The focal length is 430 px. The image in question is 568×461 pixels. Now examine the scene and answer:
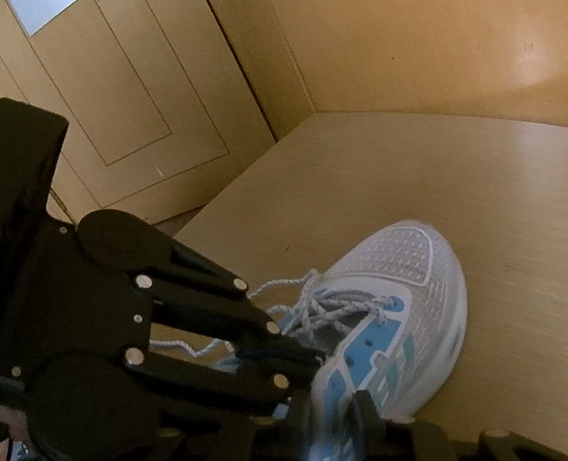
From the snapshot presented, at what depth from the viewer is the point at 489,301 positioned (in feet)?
0.918

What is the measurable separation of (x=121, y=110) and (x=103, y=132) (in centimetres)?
8.2

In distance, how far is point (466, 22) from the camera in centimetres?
45.0

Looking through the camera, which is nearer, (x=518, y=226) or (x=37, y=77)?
(x=518, y=226)

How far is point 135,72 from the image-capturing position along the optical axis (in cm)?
98.3

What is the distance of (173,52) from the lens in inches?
37.75

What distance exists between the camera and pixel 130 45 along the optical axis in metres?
0.941

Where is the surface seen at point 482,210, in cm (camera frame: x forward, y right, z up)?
(35.6, 17.1, 2.1)

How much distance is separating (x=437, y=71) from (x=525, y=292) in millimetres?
347

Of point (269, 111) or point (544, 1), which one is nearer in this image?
point (544, 1)

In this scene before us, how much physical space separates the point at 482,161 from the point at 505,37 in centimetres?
17.5

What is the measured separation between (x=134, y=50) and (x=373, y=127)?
27.08 inches

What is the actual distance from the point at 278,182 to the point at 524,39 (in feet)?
1.140

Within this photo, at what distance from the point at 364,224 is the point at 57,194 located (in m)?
1.095

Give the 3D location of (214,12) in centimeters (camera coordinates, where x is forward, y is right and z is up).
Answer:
(91.0, -16.7, 50.3)

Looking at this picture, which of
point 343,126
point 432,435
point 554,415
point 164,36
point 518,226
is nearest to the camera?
point 432,435

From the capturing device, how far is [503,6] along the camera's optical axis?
414 mm

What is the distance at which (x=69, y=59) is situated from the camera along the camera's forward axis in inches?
37.35

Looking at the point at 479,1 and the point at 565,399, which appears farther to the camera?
the point at 479,1

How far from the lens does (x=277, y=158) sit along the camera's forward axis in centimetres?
58.7

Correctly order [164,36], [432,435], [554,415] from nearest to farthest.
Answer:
[432,435]
[554,415]
[164,36]

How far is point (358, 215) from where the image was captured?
0.414 m

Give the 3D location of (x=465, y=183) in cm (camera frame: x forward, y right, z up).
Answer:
(39.3, 17.1, 4.8)
